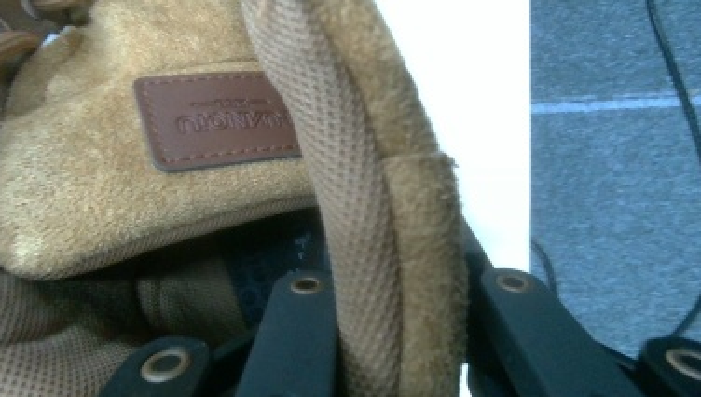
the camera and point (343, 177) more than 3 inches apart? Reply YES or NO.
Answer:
NO
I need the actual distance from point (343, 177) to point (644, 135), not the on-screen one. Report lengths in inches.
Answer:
about 38.3 inches
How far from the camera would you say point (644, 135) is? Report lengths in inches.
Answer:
about 32.2 inches
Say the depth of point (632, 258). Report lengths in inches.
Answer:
about 33.5 inches
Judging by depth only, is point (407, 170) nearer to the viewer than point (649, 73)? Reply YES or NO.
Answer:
YES
